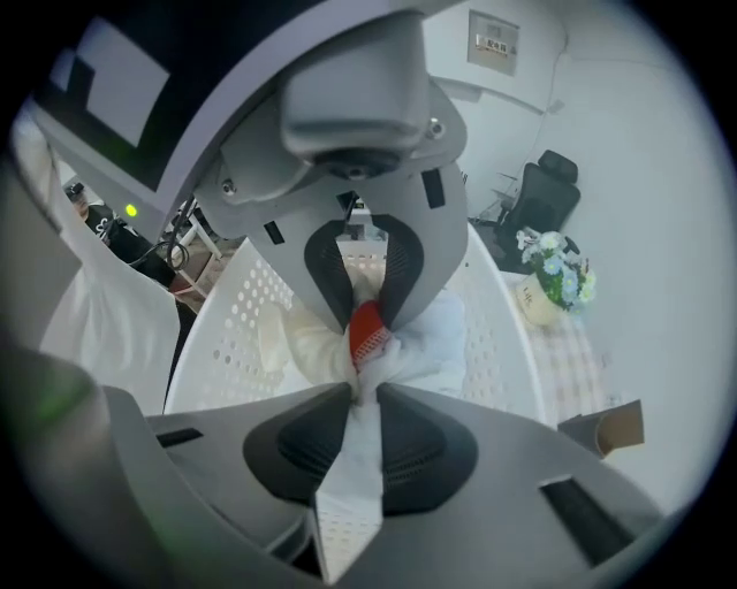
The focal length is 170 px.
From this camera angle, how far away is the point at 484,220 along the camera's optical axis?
5.859 feet

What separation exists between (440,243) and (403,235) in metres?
0.024

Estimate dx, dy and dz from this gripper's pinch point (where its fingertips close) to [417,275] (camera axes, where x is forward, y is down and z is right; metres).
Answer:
(0.010, -0.065, 0.042)

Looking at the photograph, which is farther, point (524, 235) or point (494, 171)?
point (494, 171)

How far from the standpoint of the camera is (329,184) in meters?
0.087

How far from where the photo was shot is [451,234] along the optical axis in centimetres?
10.0

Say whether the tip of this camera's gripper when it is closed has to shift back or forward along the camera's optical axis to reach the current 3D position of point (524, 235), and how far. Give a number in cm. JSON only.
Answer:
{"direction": "forward", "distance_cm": 84.3}

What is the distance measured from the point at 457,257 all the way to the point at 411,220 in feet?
0.134

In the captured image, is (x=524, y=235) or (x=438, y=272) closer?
(x=438, y=272)

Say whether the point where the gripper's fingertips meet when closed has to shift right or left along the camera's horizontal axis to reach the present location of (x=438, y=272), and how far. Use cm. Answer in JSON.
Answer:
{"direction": "right", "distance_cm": 5.6}

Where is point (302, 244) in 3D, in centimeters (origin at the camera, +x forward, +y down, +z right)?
(10.5, -3.1, -4.1)

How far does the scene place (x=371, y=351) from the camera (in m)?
0.118

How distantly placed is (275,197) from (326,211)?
32 mm

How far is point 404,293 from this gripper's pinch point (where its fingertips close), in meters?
0.066

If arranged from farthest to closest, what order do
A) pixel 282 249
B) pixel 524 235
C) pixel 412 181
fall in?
pixel 524 235 → pixel 282 249 → pixel 412 181

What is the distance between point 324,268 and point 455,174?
0.106 m

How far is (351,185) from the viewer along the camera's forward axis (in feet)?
0.291

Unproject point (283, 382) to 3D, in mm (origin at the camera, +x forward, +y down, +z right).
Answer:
(260, 152, -141)

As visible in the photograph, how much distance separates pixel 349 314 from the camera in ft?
0.465

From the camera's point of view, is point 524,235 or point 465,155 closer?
point 524,235

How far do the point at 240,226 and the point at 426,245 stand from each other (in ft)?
0.403

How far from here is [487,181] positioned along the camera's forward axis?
1.424 metres

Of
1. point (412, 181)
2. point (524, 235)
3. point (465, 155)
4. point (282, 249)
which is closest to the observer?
point (412, 181)

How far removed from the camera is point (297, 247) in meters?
0.106

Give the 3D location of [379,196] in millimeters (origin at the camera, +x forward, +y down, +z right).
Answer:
(91, -55, 7)

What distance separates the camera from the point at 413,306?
0.431 ft

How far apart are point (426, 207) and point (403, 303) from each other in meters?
0.069
